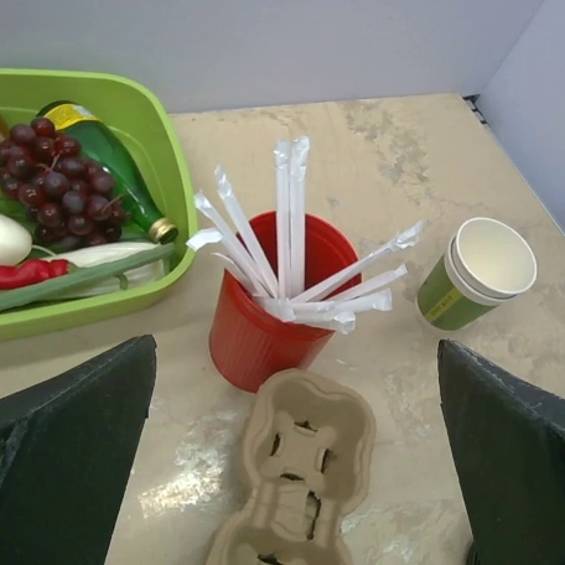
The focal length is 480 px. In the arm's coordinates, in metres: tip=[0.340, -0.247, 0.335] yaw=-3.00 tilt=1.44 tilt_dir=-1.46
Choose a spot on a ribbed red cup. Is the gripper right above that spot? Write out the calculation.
Ribbed red cup: at (252, 345)
Where the gripper would land: (209, 508)
Offset right in the picture: about 0.013 m
Offset up in the picture: about 0.106 m
Picture right, in the arm's axes = (cos(yaw), sin(yaw)) = (cos(-3.00), sin(-3.00)) = (-0.990, -0.141)
Picture up, in the arm's axes = (-sin(yaw), cos(yaw)) = (0.141, -0.990)
Move = offset right * picture right + offset up * picture up = 0.013 * (-0.990, -0.141) + 0.106 * (0.141, -0.990) = (0.002, -0.107) m
Goal = tip + move = (0.340, -0.247) + (0.002, -0.107) = (0.342, -0.354) m
Distance to move = sqrt(0.002^2 + (-0.107)^2) = 0.107 m
Lined up (within 0.02 m)? 0.107 >= 0.02, so no
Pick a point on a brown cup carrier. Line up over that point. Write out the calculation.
Brown cup carrier: at (311, 429)
Where the gripper would land: (209, 508)
Offset right in the picture: about 0.077 m
Offset up in the picture: about 0.061 m
Picture right, in the arm's axes = (cos(yaw), sin(yaw)) = (cos(-3.00), sin(-3.00)) = (-0.990, -0.141)
Picture up, in the arm's axes = (-sin(yaw), cos(yaw)) = (0.141, -0.990)
Move = offset right * picture right + offset up * picture up = 0.077 * (-0.990, -0.141) + 0.061 * (0.141, -0.990) = (-0.068, -0.071) m
Goal = tip + move = (0.340, -0.247) + (-0.068, -0.071) = (0.272, -0.318) m
Distance to move = sqrt((-0.068)^2 + (-0.071)^2) = 0.098 m
Already lined up (within 0.02 m)? 0.098 >= 0.02, so no
